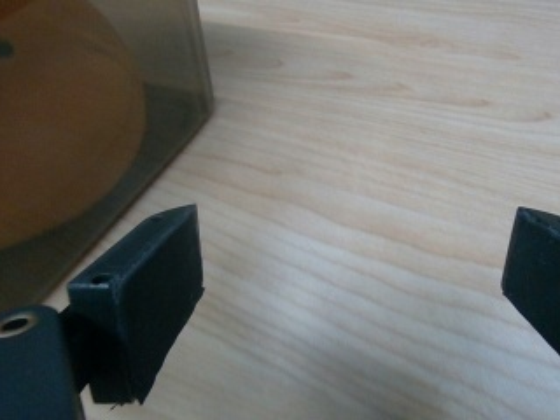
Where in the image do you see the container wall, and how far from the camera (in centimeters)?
(76, 158), 15.9 centimeters

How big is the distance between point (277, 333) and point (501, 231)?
4.05 inches

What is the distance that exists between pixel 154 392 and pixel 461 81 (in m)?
0.229

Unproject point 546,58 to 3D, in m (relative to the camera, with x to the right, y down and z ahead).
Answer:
(0.174, -0.099, 0.231)

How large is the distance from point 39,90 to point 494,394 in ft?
0.608

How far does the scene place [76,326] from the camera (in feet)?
0.217

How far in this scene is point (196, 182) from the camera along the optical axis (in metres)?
0.195

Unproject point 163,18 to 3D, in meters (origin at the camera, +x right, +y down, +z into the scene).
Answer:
(-0.052, -0.086, 0.176)

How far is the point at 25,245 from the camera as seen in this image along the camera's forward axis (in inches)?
6.02

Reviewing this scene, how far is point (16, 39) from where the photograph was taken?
0.432ft

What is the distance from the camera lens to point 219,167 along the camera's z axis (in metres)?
0.200

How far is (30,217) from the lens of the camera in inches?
5.95

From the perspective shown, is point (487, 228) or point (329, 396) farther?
point (487, 228)

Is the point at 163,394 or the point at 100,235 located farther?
the point at 100,235

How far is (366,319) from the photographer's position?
0.454 ft

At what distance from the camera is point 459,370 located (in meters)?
0.122

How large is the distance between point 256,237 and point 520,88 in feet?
0.596

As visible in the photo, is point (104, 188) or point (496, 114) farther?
point (496, 114)
